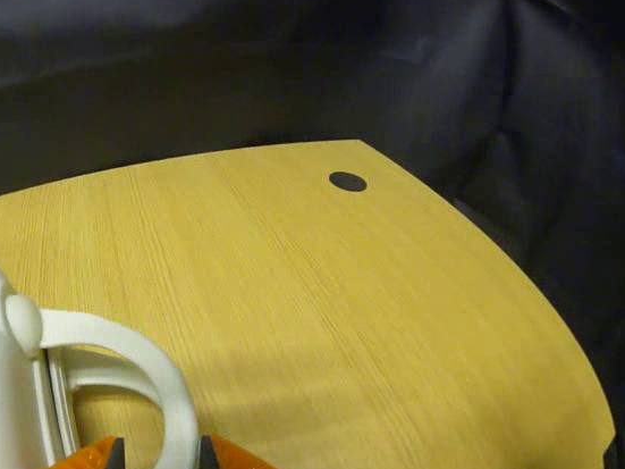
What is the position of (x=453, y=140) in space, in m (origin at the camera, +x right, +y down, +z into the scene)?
(0.323, -0.233, 0.721)

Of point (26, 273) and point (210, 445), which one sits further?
point (26, 273)

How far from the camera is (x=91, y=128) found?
377 millimetres

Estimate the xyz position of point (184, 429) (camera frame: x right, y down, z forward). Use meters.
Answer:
(-0.049, 0.096, 0.126)

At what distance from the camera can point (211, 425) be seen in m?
0.20

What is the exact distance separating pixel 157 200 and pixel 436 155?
587mm

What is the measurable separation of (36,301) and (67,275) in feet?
0.14

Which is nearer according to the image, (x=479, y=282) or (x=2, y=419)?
(x=2, y=419)

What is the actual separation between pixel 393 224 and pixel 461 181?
47.1 centimetres

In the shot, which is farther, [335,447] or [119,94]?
[119,94]

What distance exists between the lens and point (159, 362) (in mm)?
148

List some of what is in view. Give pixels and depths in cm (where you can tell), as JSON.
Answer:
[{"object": "suitcase handle", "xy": [159, 399]}, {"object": "table", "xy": [356, 331], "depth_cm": 30.6}]

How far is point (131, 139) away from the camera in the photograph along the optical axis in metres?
0.42

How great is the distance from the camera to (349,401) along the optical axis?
0.25m

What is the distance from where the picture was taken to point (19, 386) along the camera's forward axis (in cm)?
10.5

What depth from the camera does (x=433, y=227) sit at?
48.4cm

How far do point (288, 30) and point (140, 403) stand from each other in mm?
514

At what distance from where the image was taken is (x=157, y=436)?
179 millimetres
